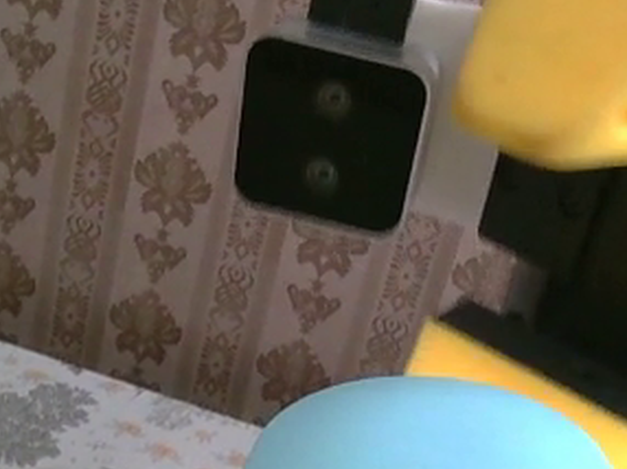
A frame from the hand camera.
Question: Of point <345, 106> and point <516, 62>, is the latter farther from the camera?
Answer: No.

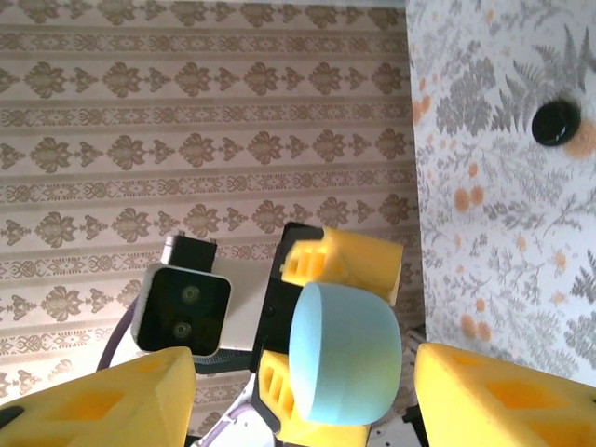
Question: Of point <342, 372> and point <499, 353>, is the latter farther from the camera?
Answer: Yes.

